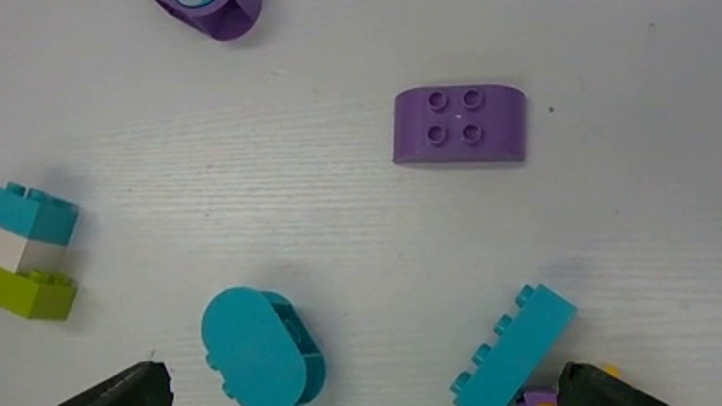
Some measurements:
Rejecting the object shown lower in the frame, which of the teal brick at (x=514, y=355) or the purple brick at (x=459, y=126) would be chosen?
the purple brick
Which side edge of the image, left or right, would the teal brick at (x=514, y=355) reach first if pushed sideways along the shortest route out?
right
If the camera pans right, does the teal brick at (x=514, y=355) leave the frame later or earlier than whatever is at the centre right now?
later
